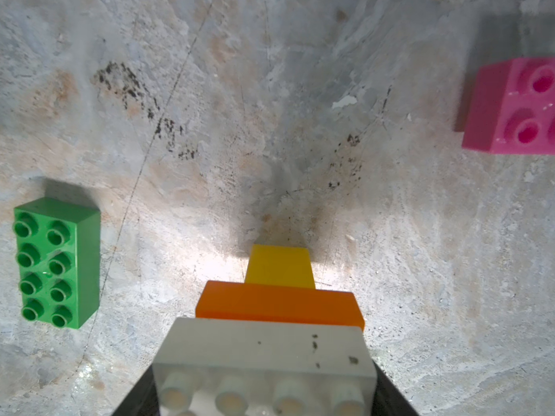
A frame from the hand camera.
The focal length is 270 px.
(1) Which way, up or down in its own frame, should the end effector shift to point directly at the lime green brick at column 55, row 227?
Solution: up
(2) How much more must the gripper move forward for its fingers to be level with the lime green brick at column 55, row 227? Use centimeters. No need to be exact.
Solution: 5
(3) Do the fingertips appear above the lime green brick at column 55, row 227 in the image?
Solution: no
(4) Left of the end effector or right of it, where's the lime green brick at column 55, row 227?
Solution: left
